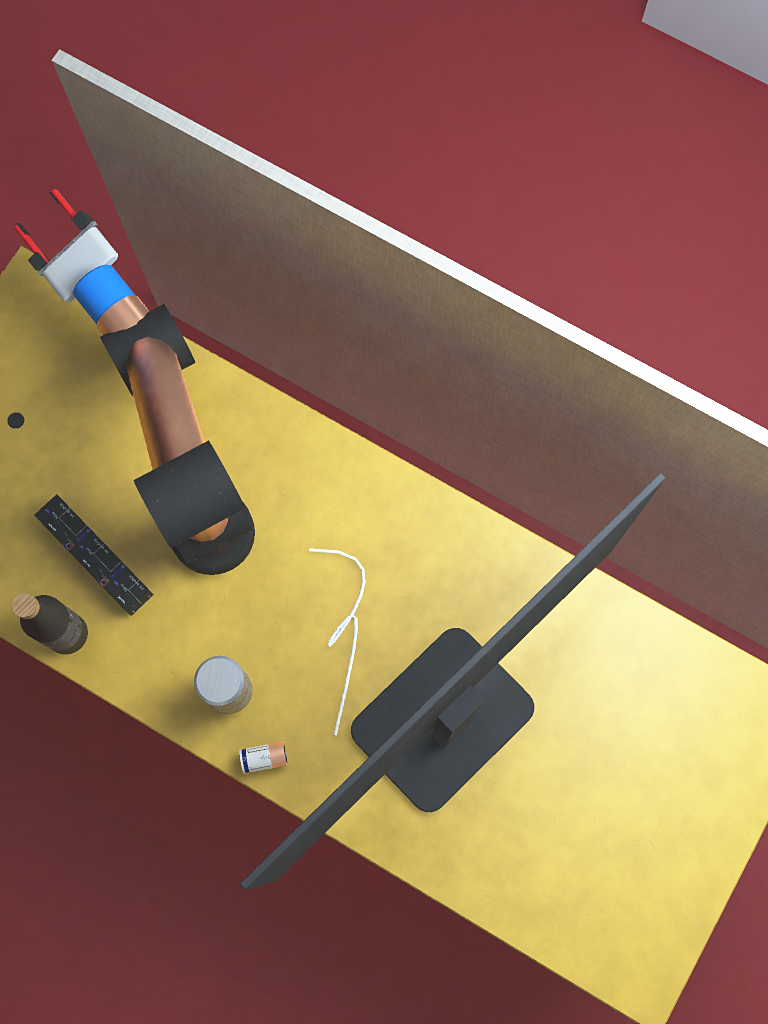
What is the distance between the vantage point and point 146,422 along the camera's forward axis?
1.719 metres

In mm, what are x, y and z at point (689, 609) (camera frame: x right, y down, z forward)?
(585, 187, 2620)

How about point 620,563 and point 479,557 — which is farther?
point 620,563

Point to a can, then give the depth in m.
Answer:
(223, 684), 1.796 m

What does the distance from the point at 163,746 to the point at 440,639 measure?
2.791 ft

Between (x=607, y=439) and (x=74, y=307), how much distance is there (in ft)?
2.705

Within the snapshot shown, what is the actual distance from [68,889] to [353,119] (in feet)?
5.382

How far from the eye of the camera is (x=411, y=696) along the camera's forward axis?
1.902m

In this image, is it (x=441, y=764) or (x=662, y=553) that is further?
(x=662, y=553)

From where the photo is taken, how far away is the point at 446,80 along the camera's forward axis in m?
2.893

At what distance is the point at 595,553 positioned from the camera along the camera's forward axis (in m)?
1.547

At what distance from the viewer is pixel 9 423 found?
200.9 centimetres

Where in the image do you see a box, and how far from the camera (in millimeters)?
(94, 555), 1925 millimeters

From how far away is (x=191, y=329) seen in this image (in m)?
2.762

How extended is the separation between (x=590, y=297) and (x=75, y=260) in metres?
1.214

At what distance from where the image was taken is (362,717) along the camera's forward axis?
74.63 inches

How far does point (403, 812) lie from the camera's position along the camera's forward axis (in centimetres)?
187.4

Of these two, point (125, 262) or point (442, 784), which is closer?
point (442, 784)

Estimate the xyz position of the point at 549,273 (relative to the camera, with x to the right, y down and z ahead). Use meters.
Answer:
(0.337, -0.486, 2.787)
